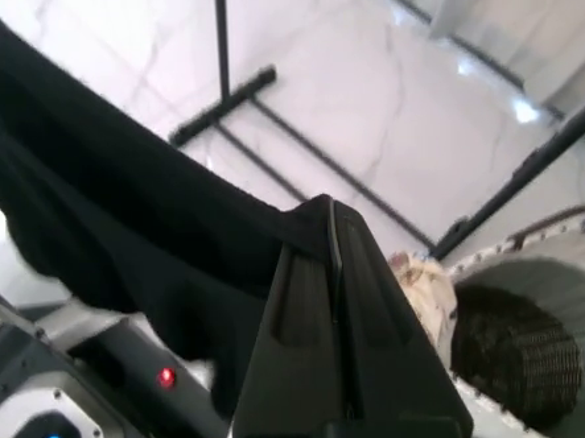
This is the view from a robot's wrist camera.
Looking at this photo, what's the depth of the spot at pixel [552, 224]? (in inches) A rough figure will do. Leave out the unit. 24
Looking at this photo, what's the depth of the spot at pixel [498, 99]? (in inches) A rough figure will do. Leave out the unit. 55
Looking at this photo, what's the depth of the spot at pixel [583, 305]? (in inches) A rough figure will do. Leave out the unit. 33
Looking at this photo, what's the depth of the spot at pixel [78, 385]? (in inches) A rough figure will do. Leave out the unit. 18
